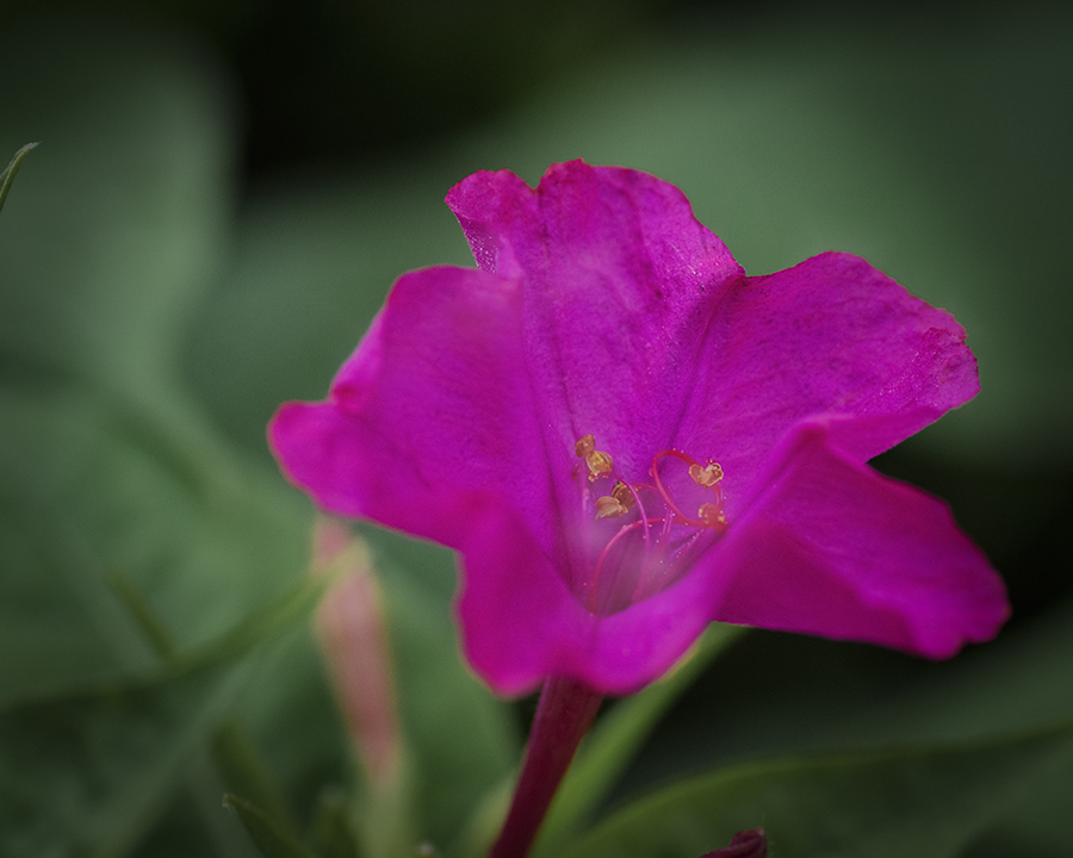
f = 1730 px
The flower petal at pixel (602,294) has a depth from the camera of 2.5 in.
